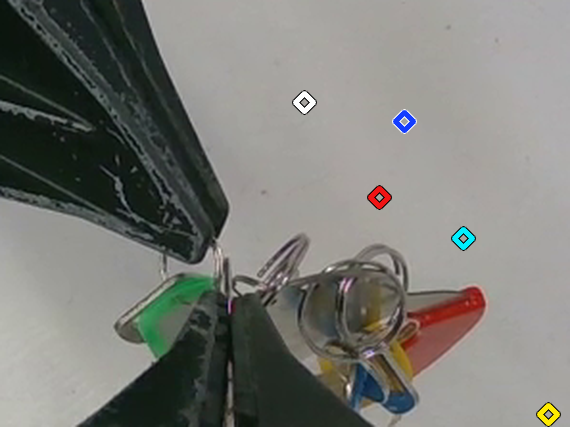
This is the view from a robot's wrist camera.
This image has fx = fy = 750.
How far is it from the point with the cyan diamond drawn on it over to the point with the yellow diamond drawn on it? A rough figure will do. about 9cm
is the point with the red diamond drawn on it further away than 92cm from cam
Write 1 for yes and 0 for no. 0
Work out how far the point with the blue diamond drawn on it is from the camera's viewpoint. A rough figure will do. about 39cm
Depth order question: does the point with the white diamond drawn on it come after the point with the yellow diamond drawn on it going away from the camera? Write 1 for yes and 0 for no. 1
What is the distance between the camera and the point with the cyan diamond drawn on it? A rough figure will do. about 36cm
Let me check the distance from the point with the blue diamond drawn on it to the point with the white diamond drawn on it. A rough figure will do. about 5cm
